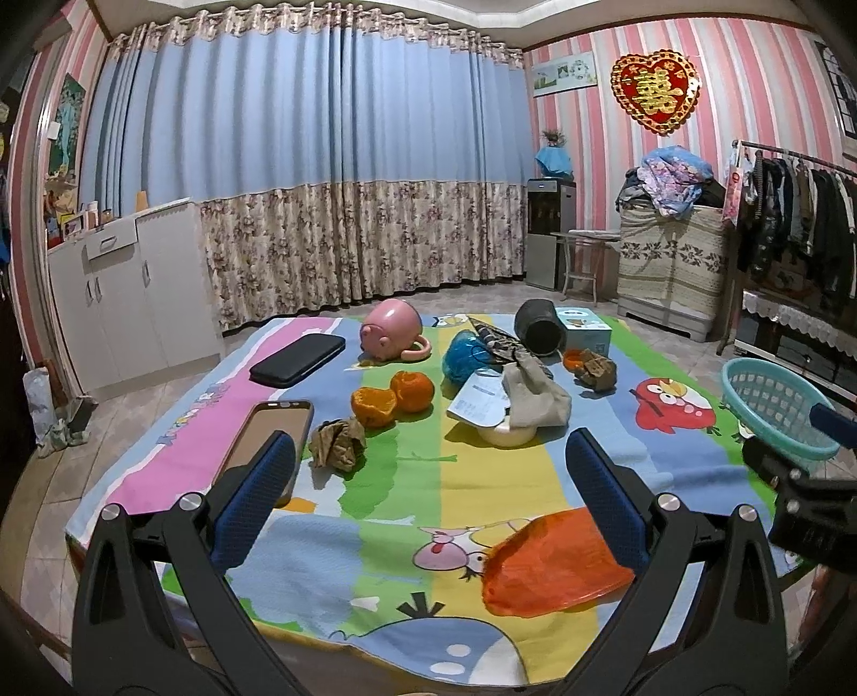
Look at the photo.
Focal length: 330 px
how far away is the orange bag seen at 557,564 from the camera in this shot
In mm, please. 149 millimeters
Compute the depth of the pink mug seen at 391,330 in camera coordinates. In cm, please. 44.2 centimeters
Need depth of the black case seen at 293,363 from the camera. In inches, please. 16.8 inches
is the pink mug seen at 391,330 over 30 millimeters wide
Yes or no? yes
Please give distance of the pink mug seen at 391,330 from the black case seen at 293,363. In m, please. 0.143 meters
